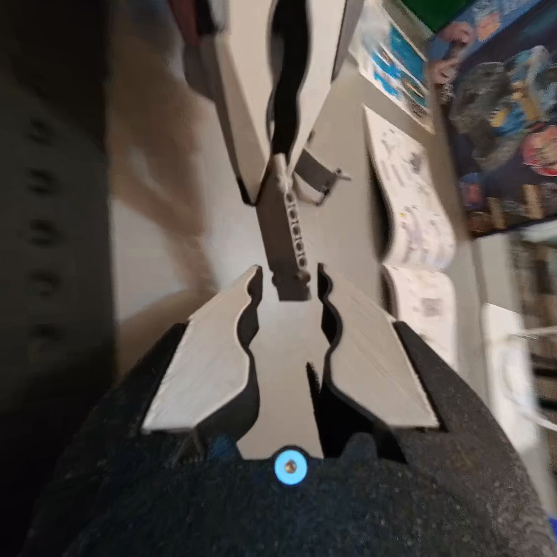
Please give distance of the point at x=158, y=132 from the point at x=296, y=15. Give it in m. roughly 0.098 meters
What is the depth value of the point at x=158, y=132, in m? I'd estimate 0.172 meters.
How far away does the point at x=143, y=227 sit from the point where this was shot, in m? That's 0.158 meters.
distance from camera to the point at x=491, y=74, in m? I'd say 0.377 meters.
